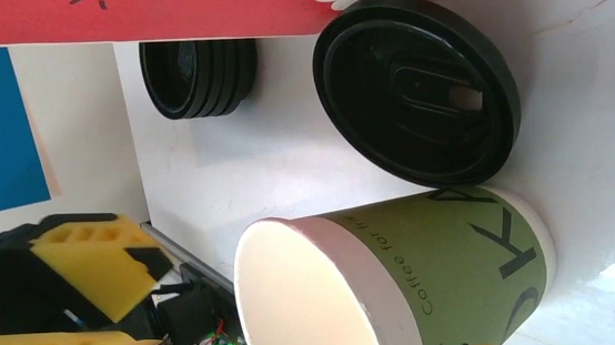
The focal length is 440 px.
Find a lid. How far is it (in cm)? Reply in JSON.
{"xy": [414, 88], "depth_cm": 19.1}
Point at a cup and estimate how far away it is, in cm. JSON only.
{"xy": [401, 307], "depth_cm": 11.6}
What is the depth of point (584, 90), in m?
0.15
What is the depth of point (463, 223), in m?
0.15
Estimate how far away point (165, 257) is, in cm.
19.8
